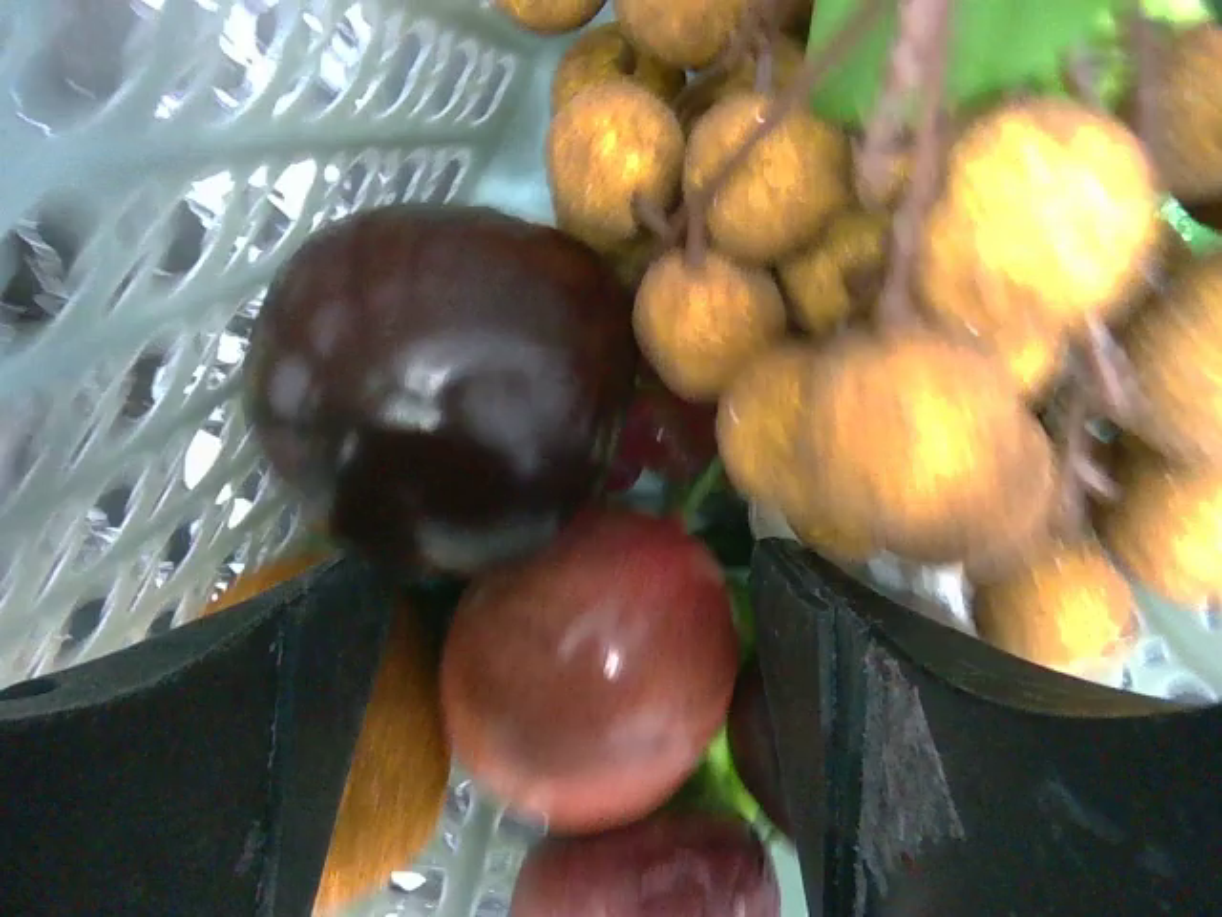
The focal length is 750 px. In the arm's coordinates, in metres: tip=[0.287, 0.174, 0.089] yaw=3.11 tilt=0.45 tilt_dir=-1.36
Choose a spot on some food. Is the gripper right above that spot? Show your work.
Food: pixel (711, 314)
Spot straight below the gripper: (571, 550)
Offset right in the image: about 0.023 m
Offset up in the image: about 0.053 m
Image right, in the arm's axes = (cos(yaw), sin(yaw)) = (cos(3.11), sin(3.11)) = (-1.000, 0.032)
Image up, in the arm's axes = (-sin(yaw), cos(yaw)) = (-0.032, -1.000)
Move = offset right * image right + offset up * image up = 0.023 * (-1.000, 0.032) + 0.053 * (-0.032, -1.000) = (-0.025, -0.052) m
Goal = tip + move = (0.287, 0.174) + (-0.025, -0.052) = (0.262, 0.122) m
Length of the move = sqrt((-0.025)^2 + (-0.052)^2) = 0.058 m
Lined up (within 0.02 m)? 0.058 >= 0.02, so no
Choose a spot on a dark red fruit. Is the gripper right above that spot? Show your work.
Dark red fruit: pixel (443, 358)
Spot straight below the gripper: (571, 550)
Offset right in the image: about -0.014 m
Offset up in the image: about 0.048 m
Image right, in the arm's axes = (cos(yaw), sin(yaw)) = (cos(3.11), sin(3.11)) = (-1.000, 0.032)
Image up, in the arm's axes = (-sin(yaw), cos(yaw)) = (-0.032, -1.000)
Move = offset right * image right + offset up * image up = -0.014 * (-1.000, 0.032) + 0.048 * (-0.032, -1.000) = (0.012, -0.048) m
Goal = tip + move = (0.287, 0.174) + (0.012, -0.048) = (0.299, 0.126) m
Length of the move = sqrt(0.012^2 + (-0.048)^2) = 0.049 m
Lined up (within 0.02 m)? 0.049 >= 0.02, so no
